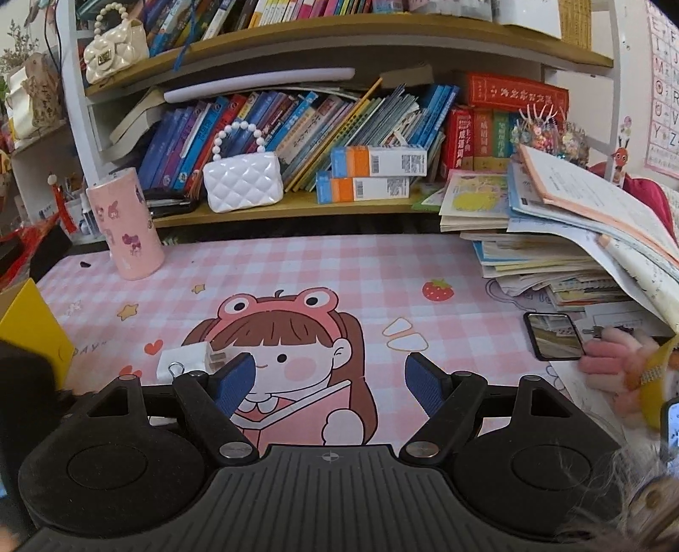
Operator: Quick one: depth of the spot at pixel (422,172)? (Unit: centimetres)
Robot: 44.2 cm
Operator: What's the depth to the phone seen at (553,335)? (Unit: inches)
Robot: 10.6 in
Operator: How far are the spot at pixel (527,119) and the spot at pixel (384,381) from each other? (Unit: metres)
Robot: 0.452 m
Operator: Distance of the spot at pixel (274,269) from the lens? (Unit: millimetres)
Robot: 419 mm
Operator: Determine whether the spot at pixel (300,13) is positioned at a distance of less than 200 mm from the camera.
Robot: no
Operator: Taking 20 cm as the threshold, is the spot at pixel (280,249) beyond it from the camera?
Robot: yes
